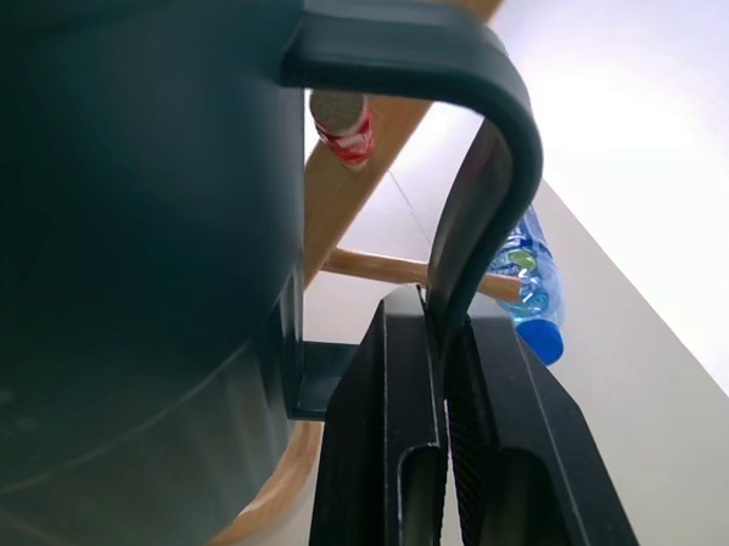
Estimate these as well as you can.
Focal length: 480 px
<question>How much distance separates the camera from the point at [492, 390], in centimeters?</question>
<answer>6.4 cm.</answer>
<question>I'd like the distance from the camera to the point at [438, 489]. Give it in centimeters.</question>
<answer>6.3 cm.</answer>
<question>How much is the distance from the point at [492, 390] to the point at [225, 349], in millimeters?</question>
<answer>40 mm.</answer>
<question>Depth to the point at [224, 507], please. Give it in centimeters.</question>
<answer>9.9 cm.</answer>
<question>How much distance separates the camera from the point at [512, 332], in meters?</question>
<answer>0.074 m.</answer>
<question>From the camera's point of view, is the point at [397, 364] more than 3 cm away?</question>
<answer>Yes.</answer>
